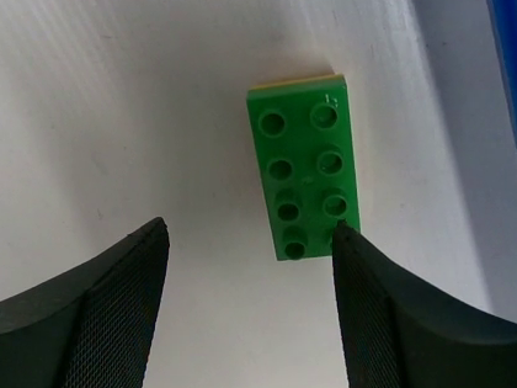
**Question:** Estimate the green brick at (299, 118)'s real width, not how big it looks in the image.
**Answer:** Around 31 mm.

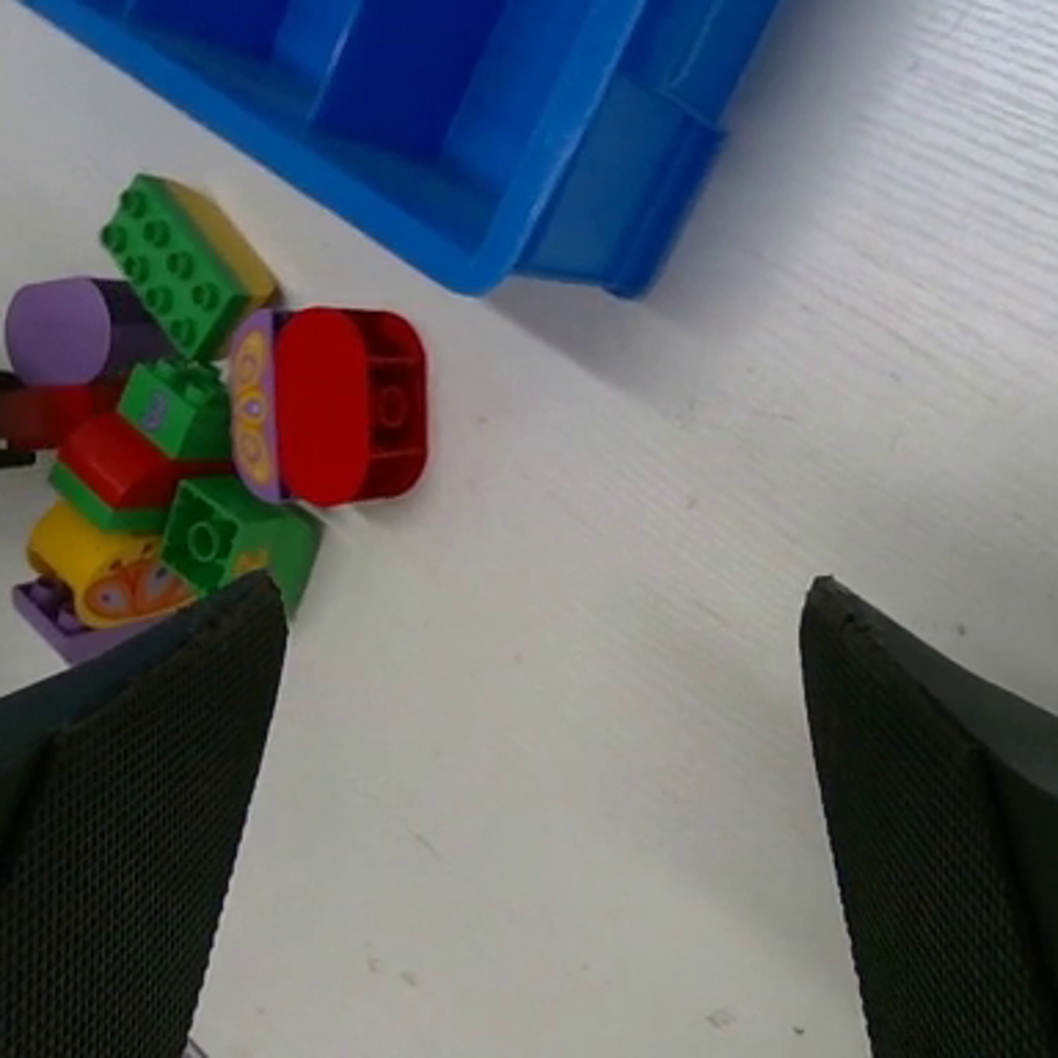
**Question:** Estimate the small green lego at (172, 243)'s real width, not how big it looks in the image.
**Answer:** Around 39 mm.

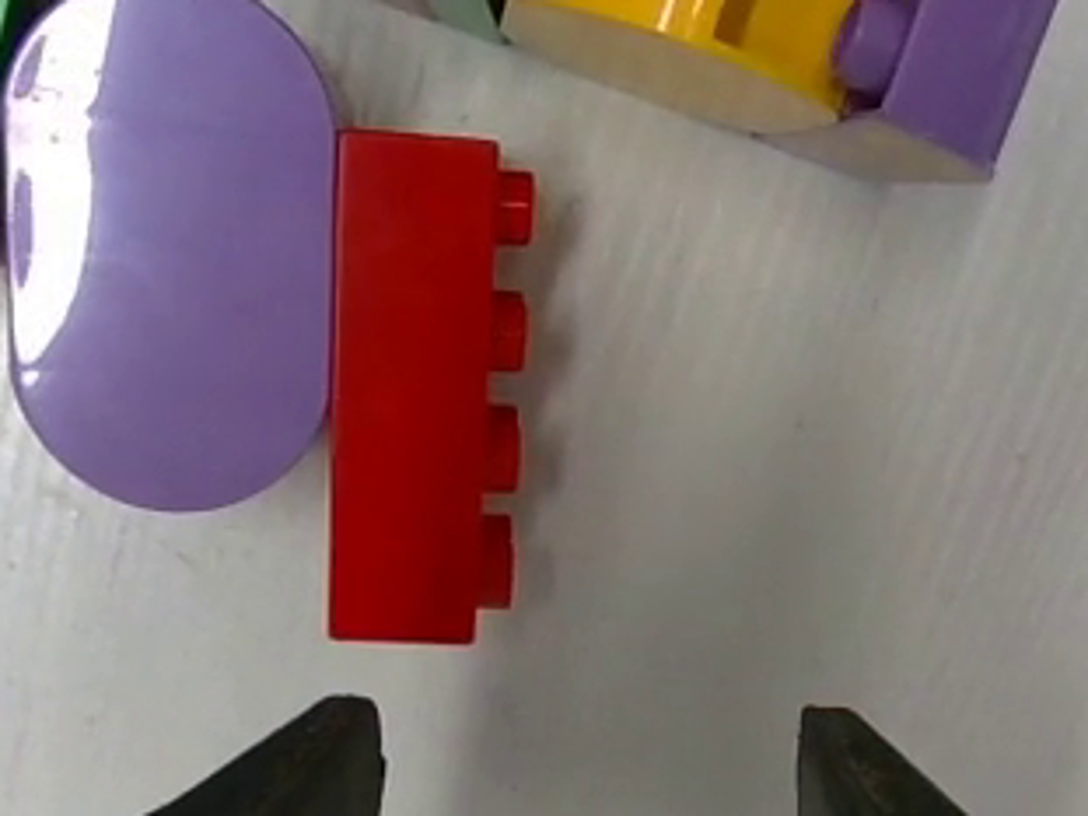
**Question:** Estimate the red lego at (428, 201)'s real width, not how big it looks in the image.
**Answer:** Around 19 mm.

